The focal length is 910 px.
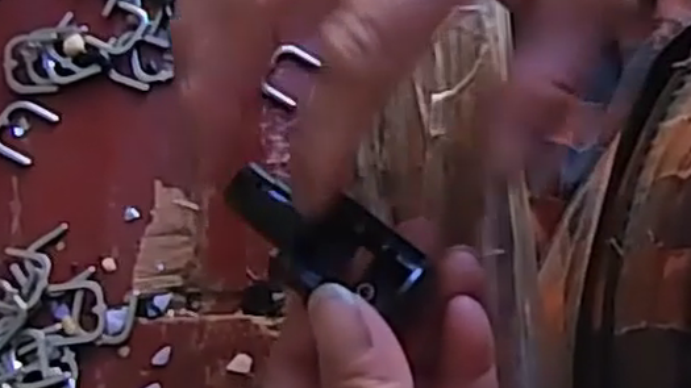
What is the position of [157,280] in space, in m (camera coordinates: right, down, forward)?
(-0.057, 0.026, 0.273)

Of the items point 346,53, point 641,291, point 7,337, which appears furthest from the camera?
point 641,291

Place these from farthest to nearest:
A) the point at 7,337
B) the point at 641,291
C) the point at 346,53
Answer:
the point at 641,291 > the point at 7,337 > the point at 346,53

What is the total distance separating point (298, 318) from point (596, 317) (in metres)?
0.129

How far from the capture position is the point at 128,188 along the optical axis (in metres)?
0.280

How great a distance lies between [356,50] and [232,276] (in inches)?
4.23

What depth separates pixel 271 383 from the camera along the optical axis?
0.220m

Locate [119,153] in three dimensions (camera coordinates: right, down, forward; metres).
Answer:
(-0.071, -0.013, 0.283)

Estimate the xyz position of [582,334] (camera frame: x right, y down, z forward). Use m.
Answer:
(0.082, 0.049, 0.317)

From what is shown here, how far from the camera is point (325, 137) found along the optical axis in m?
0.197

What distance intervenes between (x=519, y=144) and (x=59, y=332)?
14.5cm

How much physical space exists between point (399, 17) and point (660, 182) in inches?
5.81

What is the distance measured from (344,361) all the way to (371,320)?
1.1 cm

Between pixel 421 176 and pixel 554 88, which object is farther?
pixel 421 176

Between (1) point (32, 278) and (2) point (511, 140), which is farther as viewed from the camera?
(1) point (32, 278)

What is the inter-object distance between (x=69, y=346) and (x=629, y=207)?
0.189m

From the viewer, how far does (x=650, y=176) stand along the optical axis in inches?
12.15

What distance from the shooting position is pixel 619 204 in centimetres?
32.2

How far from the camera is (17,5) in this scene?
11.60 inches

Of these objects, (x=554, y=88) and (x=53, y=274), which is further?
(x=53, y=274)

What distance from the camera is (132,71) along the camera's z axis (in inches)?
11.38

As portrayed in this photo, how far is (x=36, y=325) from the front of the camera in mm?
264

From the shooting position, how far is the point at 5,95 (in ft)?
0.933
